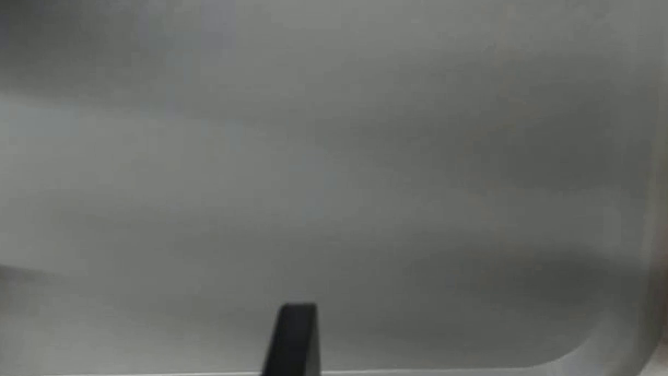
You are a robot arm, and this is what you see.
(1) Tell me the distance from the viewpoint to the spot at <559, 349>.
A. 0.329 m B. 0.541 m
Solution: A.
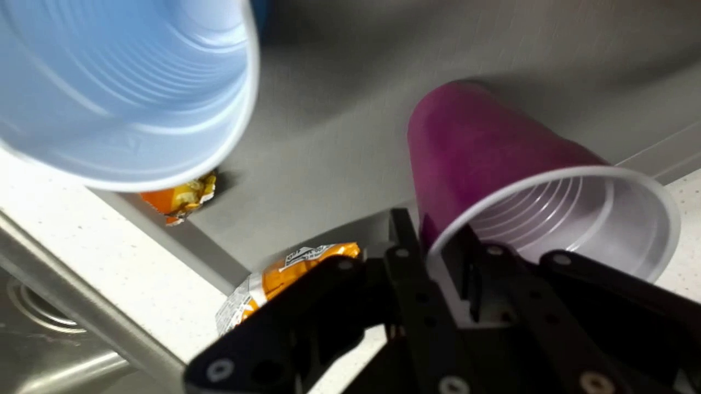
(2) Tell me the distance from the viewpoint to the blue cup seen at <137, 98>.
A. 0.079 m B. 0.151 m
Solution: B.
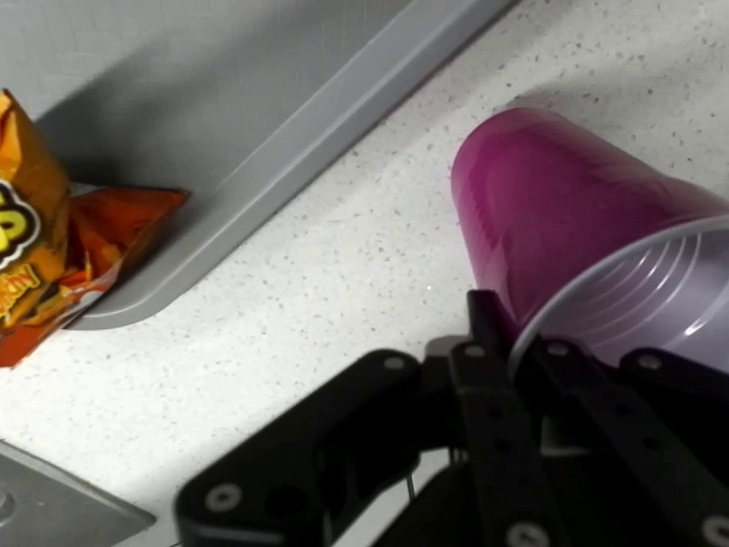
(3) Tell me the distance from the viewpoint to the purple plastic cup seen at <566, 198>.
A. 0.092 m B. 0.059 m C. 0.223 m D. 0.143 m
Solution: D.
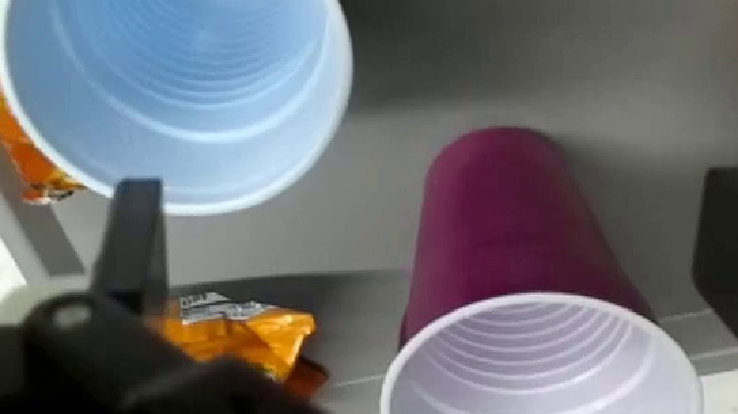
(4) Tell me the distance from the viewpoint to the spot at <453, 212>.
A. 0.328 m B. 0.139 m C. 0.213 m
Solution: A.
